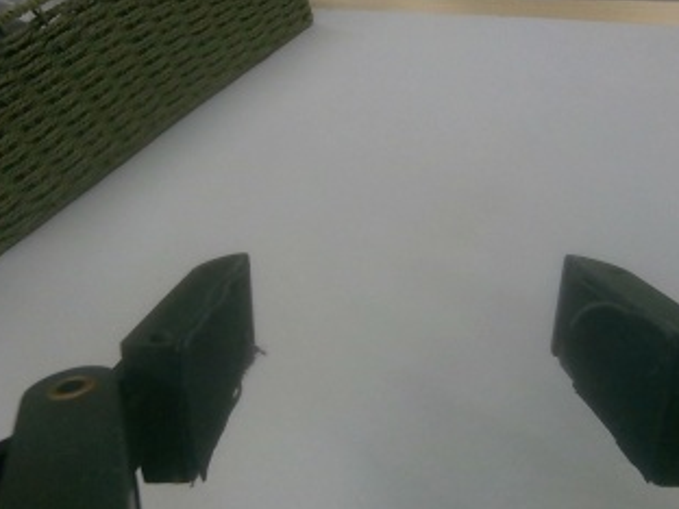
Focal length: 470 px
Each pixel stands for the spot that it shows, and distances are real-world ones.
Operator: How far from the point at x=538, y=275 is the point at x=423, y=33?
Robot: I get 29.1 cm.
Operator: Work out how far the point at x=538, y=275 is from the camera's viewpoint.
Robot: That's 22.0 cm.
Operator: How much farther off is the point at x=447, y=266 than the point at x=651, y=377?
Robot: Close to 16.7 cm.
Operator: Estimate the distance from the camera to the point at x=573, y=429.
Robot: Maybe 17.1 cm.
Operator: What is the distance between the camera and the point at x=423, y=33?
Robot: It's 42.2 cm away.
